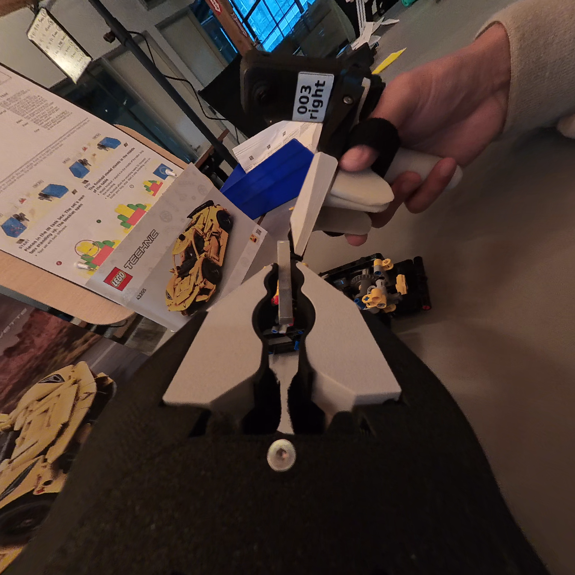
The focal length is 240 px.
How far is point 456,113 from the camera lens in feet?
0.578

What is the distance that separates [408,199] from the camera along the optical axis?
20.7 cm

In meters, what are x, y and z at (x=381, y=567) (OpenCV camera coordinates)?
(0.014, 0.043, 0.037)

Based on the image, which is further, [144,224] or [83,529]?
[144,224]

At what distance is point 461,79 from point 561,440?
22.2 cm

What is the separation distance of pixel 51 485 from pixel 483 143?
59.6 cm

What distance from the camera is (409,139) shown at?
18.5cm

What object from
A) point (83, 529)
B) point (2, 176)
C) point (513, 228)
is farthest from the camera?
point (2, 176)

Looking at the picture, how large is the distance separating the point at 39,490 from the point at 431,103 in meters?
0.573

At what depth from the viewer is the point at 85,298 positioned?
35.9cm

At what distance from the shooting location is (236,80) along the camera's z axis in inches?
50.31

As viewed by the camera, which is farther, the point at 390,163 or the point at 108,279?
the point at 108,279

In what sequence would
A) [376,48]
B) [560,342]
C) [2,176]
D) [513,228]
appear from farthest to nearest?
[376,48], [2,176], [513,228], [560,342]

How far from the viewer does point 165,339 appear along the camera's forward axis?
0.558 metres

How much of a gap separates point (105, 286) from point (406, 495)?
15.47 inches

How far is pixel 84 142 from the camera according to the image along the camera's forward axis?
1.386ft

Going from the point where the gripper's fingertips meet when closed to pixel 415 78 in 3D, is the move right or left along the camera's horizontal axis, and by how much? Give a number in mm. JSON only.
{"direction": "right", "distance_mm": 85}

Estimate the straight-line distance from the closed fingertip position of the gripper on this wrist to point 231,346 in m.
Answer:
0.083

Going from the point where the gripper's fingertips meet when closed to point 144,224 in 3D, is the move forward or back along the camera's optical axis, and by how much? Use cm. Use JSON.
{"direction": "forward", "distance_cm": 21.6}

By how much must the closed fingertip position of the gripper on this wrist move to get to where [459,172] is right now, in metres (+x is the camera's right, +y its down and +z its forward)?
(0.139, -0.079, 0.043)

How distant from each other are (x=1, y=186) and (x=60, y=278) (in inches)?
6.51

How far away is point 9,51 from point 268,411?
190.99 inches

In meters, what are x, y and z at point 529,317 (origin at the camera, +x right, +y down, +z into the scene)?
(0.156, 0.019, 0.155)

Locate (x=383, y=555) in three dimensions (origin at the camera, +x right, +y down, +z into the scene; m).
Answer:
(0.015, 0.042, 0.038)

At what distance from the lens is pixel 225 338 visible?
0.270 ft

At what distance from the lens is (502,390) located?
144 millimetres

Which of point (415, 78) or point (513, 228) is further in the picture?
point (513, 228)
